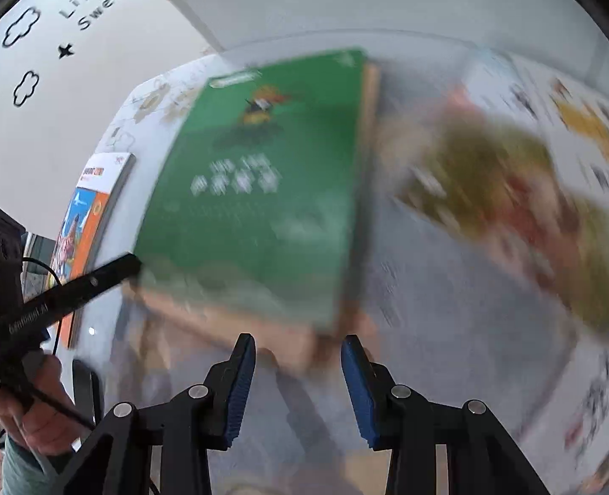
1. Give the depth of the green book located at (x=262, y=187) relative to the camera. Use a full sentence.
The z-distance from the camera to the green book located at (x=262, y=187) is 14.6 centimeters.
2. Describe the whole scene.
A black two-fingered gripper is held over a patterned surface where a thick green book with white lettering lies. Other colourful printed items are at the left and right, some of them blurred. A person's hand is visible at the lower left, near black equipment.
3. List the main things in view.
Green book, other colourful printed items, black gripper, a hand, black equipment
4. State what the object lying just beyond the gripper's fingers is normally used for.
It is normally used for reading.
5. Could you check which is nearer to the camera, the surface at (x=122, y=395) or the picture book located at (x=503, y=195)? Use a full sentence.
Between the surface at (x=122, y=395) and the picture book located at (x=503, y=195), the one that comes first in depth is the picture book located at (x=503, y=195).
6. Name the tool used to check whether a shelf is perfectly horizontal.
A spirit level
